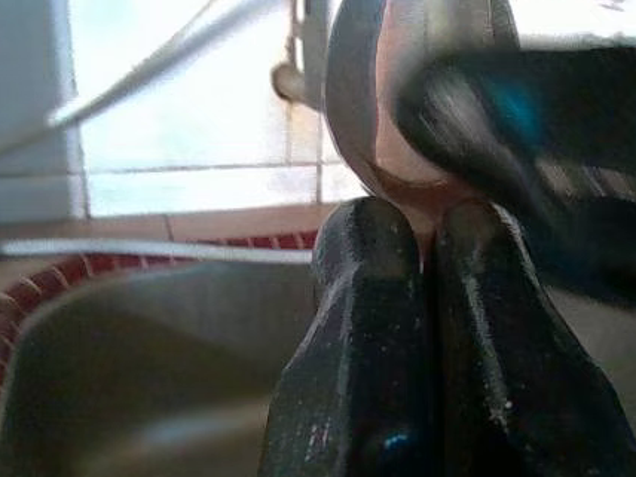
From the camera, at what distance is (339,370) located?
0.061 m

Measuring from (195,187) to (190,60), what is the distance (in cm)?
10.5

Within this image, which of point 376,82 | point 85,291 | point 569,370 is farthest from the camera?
point 85,291

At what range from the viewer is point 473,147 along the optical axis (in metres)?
0.083

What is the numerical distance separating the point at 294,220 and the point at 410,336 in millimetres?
447

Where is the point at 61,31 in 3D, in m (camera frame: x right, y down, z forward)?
(-0.183, -0.148, 0.441)

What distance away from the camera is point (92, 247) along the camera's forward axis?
1.420 feet

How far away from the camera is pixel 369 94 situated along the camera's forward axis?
0.107 meters

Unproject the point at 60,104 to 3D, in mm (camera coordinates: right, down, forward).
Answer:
(-189, -99, 458)

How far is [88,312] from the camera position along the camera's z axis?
0.412 meters

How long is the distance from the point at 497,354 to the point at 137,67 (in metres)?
0.451

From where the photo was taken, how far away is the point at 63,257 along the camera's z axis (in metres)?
0.426

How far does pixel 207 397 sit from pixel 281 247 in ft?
0.429

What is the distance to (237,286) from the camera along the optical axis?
0.454 m

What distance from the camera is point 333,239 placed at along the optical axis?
89mm

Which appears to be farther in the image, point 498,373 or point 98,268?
point 98,268

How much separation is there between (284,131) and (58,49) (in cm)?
18.1

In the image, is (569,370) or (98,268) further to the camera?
(98,268)

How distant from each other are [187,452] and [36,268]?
0.175 metres

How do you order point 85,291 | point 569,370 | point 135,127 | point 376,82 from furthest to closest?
point 135,127 > point 85,291 > point 376,82 > point 569,370

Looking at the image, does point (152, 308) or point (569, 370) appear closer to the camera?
point (569, 370)

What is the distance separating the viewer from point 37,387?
14.23 inches

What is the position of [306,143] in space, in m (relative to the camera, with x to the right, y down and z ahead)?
(-0.009, -0.085, 0.533)
